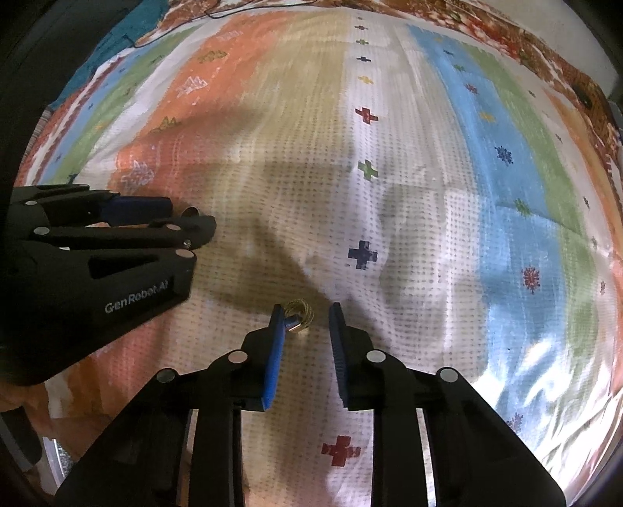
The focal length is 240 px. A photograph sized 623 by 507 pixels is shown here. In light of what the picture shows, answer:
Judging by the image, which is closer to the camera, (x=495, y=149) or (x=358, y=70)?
(x=495, y=149)

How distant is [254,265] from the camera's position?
0.134 m

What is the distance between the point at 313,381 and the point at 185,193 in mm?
147

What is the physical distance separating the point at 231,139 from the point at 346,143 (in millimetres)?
86

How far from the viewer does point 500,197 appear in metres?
0.141

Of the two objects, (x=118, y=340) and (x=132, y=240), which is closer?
(x=132, y=240)

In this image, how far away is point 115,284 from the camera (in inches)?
1.86

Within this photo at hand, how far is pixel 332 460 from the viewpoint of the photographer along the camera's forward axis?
9.1cm

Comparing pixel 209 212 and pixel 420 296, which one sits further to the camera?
pixel 209 212

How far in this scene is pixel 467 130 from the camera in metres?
0.161

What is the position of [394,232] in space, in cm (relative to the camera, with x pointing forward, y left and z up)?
(13.4, -4.9, 1.3)

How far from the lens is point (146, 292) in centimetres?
5.8

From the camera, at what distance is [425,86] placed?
0.179 metres

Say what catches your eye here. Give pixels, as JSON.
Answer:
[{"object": "smaller ornate gold ring", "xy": [300, 312]}]

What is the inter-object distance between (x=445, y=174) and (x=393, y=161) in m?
0.041

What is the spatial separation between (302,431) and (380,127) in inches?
8.15

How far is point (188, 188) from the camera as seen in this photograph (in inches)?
5.98

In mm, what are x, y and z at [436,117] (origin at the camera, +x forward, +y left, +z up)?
(164, -111, 121)
